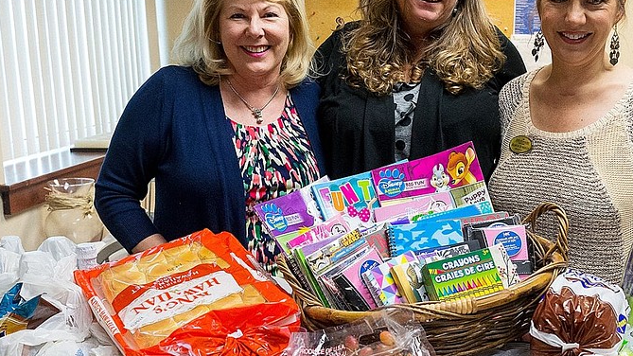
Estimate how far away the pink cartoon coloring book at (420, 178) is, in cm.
130.1
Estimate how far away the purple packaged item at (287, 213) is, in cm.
121.8
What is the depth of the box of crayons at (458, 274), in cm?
105.9
